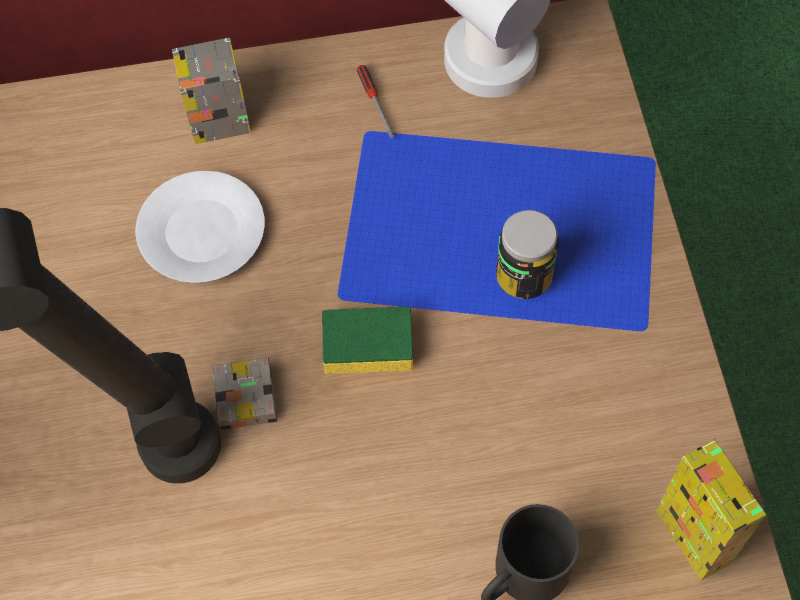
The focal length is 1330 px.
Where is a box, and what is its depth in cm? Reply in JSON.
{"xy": [709, 509], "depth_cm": 135.8}
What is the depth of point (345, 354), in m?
1.58
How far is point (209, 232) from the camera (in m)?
1.70
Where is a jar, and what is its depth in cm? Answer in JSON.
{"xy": [527, 254], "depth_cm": 155.2}
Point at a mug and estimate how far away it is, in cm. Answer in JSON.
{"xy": [534, 554], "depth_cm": 149.7}
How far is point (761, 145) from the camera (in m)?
2.71
